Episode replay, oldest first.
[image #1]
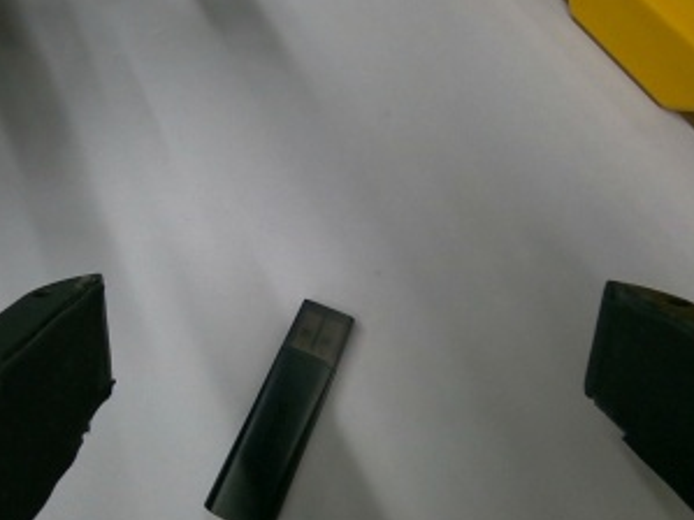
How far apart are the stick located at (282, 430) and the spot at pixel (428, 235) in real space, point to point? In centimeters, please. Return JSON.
{"value_cm": 7.4}
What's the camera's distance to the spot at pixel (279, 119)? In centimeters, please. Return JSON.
{"value_cm": 17.8}
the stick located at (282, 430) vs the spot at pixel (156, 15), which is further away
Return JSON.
{"value": "spot at pixel (156, 15)"}
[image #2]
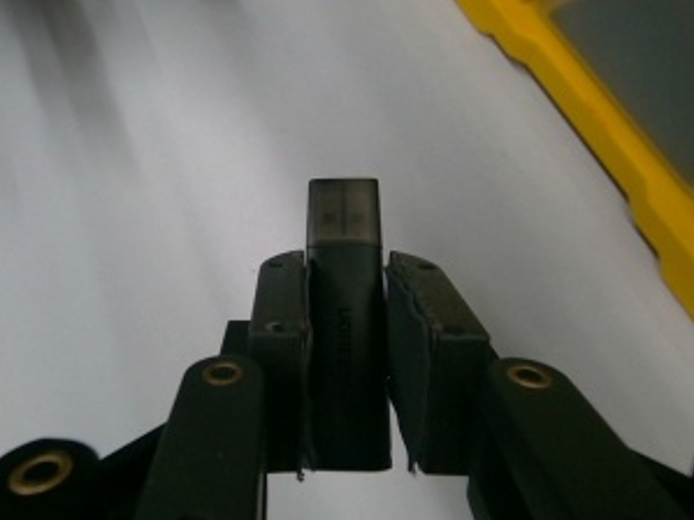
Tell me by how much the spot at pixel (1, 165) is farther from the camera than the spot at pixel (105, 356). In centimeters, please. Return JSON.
{"value_cm": 3.3}
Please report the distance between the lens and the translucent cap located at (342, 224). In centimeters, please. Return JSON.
{"value_cm": 9.2}
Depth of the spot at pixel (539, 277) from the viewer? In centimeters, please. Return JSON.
{"value_cm": 22.0}
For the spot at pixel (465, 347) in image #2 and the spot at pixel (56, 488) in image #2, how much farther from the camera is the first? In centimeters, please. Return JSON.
{"value_cm": 2.0}
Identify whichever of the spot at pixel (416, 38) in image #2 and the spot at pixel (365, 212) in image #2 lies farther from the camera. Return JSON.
{"value": "spot at pixel (416, 38) in image #2"}
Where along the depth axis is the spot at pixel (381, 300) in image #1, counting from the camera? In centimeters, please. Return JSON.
{"value_cm": 15.3}
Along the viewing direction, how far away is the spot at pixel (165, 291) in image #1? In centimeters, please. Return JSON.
{"value_cm": 15.4}
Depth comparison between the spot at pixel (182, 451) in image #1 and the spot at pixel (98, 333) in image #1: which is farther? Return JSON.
{"value": "spot at pixel (182, 451) in image #1"}
